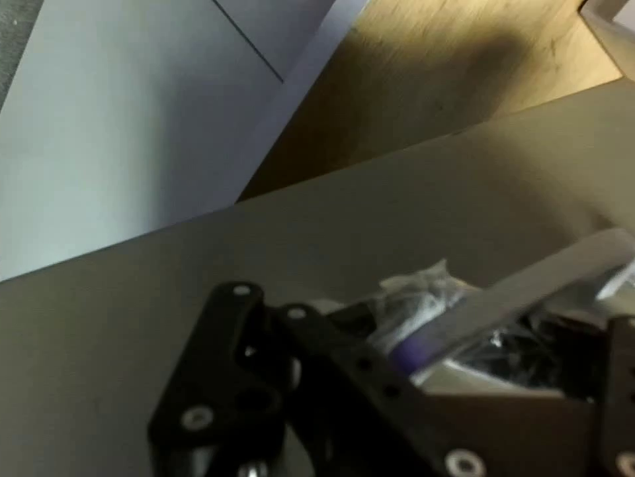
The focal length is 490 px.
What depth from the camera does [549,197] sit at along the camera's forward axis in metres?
0.205

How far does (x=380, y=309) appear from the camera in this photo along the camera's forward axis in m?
0.131

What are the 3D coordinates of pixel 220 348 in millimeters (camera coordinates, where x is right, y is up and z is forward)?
(-21, -24, 105)

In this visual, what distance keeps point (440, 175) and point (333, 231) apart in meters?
0.060

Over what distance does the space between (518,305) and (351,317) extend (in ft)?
0.153

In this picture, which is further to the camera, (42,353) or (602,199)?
(602,199)

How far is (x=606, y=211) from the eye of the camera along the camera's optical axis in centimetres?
19.8

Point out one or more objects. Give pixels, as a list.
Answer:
- pale bar handle (522, 288)

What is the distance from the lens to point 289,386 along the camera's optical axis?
0.100 meters

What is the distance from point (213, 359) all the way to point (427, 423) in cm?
4.7

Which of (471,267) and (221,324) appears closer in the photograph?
(221,324)

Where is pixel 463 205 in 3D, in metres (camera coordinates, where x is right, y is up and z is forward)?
(0.061, 0.014, 0.202)

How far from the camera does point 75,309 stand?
159 millimetres

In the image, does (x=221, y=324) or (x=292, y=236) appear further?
(x=292, y=236)

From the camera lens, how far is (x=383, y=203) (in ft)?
0.660

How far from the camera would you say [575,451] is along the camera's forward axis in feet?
0.251

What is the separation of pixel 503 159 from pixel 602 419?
164 mm

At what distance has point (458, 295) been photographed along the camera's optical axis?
14.3cm
